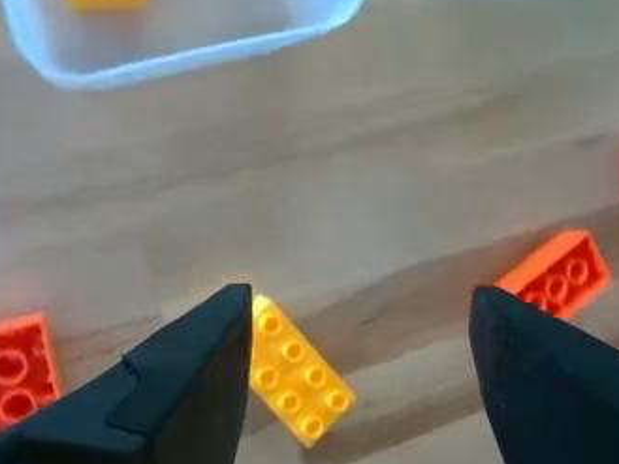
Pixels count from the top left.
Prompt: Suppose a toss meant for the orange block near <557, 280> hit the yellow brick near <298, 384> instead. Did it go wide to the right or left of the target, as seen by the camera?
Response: Left.

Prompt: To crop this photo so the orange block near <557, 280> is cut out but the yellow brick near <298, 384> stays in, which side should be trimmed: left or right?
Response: Right.

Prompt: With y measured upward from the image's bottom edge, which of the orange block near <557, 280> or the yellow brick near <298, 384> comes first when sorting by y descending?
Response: The orange block.

